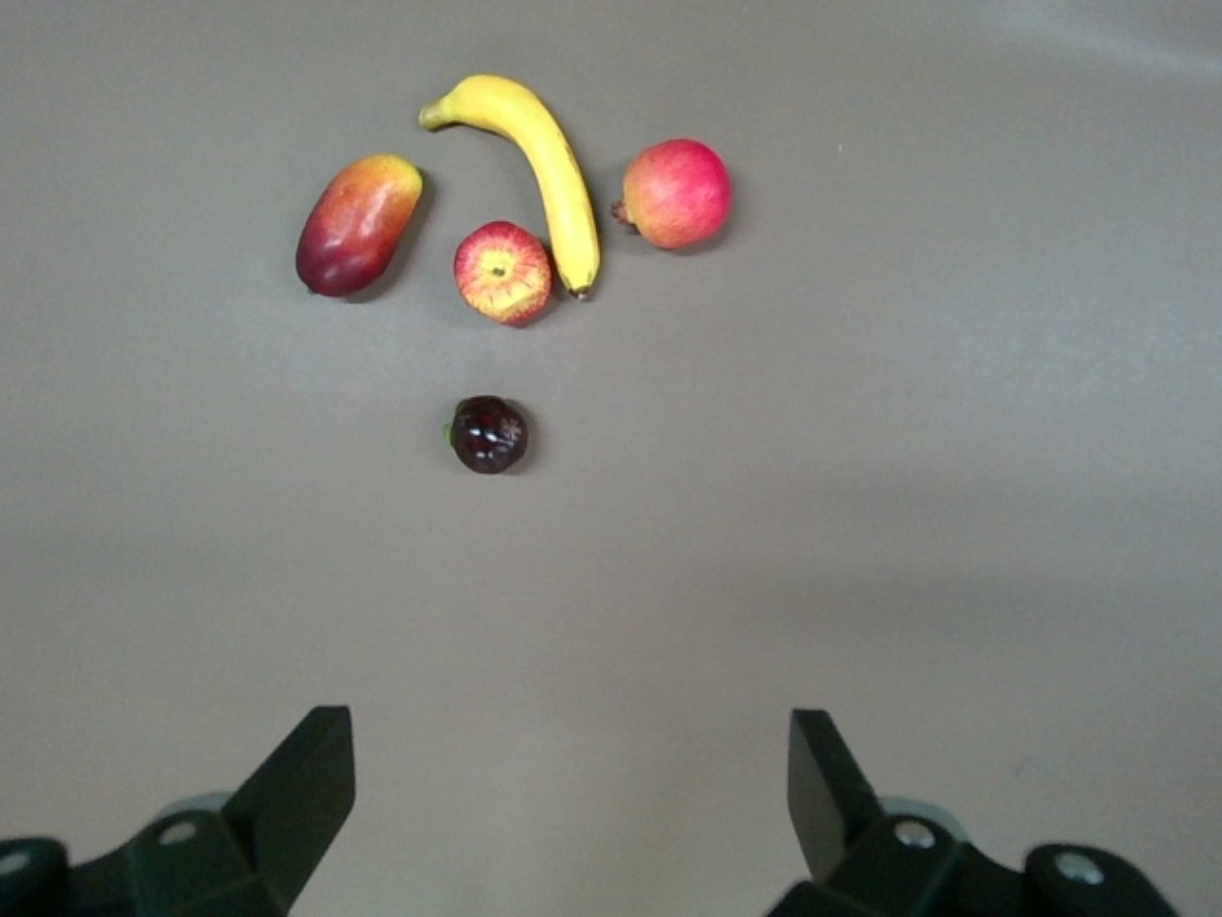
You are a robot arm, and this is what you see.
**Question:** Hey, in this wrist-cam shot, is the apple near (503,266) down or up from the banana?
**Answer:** down

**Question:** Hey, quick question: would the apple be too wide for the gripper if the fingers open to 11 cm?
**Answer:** no

